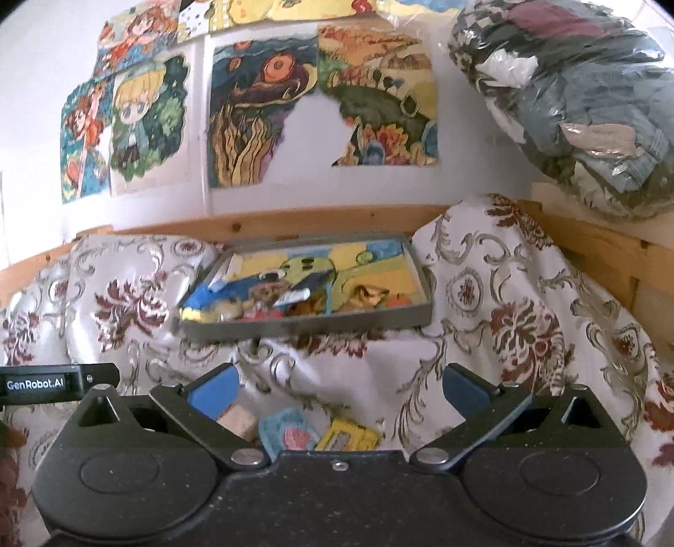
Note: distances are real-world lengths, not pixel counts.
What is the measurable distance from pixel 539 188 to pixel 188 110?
0.84 meters

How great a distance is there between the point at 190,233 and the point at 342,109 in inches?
17.08

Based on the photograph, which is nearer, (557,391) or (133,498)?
(133,498)

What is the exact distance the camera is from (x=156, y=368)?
331 millimetres

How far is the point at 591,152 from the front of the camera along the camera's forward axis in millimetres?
301

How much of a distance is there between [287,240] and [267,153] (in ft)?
0.72

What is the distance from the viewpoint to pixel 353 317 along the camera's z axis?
393 millimetres

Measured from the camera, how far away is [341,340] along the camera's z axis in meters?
0.36

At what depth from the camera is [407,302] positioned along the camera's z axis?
400 millimetres

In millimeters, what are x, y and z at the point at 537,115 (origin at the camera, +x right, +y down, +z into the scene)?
(302, -268, 358)

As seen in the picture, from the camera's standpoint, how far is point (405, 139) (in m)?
0.64

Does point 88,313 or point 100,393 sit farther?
point 88,313

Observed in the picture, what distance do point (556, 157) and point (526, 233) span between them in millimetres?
140

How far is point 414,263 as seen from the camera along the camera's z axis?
507mm

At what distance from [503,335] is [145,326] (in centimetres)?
48.8

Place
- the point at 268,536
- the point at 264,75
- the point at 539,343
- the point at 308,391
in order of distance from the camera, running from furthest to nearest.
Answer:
the point at 264,75 > the point at 308,391 > the point at 539,343 > the point at 268,536

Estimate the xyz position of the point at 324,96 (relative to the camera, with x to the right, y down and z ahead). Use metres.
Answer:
(-0.037, -0.431, 0.605)

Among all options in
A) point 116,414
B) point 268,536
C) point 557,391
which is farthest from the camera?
point 557,391

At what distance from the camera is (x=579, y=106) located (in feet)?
0.92

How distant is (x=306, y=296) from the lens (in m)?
0.41

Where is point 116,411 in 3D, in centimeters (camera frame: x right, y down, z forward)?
(-5.7, 3.1, 6.1)

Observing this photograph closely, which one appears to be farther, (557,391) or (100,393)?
(557,391)

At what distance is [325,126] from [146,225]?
1.572 feet
